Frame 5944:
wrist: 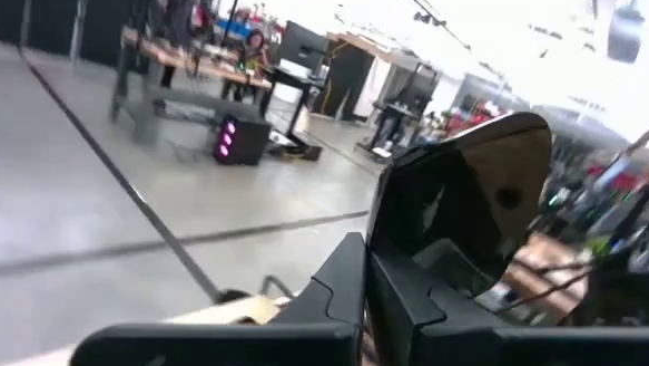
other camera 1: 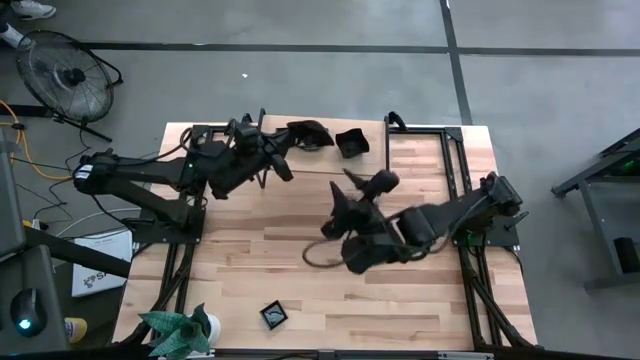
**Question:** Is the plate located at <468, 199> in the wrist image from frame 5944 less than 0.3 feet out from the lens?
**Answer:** No.

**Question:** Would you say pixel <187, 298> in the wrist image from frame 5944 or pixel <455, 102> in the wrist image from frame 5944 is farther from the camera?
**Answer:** Pixel <455, 102> in the wrist image from frame 5944.

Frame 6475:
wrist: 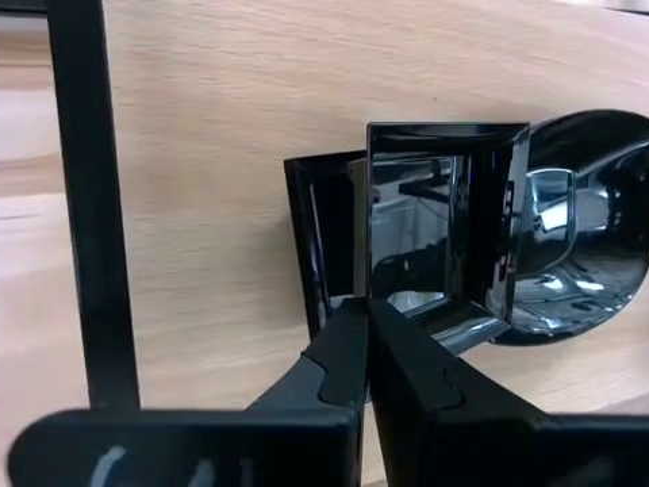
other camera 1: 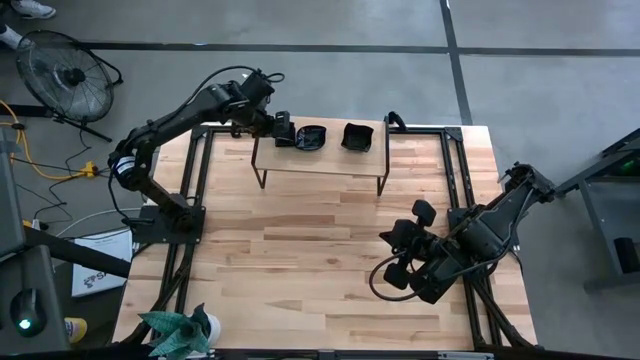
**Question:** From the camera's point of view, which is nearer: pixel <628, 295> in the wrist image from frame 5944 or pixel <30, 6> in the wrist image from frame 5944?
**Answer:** Pixel <628, 295> in the wrist image from frame 5944.

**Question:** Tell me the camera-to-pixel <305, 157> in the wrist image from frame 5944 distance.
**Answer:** About 15.6 feet.

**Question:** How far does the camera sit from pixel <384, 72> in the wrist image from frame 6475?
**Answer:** About 0.5 feet.

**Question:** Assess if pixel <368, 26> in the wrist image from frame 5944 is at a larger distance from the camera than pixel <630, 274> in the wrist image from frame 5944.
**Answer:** Yes.

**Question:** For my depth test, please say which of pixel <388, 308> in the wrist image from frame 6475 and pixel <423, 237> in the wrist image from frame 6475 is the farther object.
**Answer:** Pixel <423, 237> in the wrist image from frame 6475.

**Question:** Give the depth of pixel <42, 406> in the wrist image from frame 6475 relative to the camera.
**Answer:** About 0.9 feet.

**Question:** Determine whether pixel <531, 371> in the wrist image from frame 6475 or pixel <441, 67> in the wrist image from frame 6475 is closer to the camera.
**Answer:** Pixel <441, 67> in the wrist image from frame 6475.

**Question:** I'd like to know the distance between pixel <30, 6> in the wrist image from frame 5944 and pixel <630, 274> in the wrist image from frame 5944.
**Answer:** About 16.6 feet.

